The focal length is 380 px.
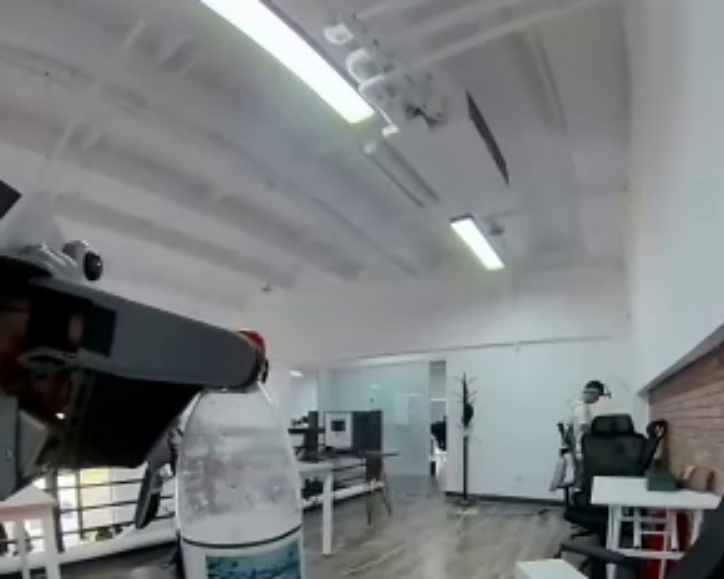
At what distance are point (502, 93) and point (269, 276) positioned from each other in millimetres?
4498

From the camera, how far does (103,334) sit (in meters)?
0.14

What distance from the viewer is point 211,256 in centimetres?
540.7

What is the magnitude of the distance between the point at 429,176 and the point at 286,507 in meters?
2.84

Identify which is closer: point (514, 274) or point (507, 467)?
point (507, 467)

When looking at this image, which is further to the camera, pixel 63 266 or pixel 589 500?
pixel 589 500

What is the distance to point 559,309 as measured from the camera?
4606mm

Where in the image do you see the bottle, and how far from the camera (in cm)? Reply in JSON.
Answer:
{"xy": [244, 522], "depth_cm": 14.2}

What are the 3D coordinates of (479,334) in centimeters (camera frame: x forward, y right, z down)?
(508.2, 161.8, 57.0)

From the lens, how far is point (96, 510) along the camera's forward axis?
282.8cm

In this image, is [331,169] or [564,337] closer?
[331,169]

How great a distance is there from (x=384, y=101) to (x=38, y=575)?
3.96 meters

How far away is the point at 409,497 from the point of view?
4.63 metres

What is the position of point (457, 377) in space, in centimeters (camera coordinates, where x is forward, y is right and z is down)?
(505.0, 132.8, 117.0)

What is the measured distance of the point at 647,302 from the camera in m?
2.71

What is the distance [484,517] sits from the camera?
3499mm

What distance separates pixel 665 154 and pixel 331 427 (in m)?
3.78

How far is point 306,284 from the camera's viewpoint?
6.74 m
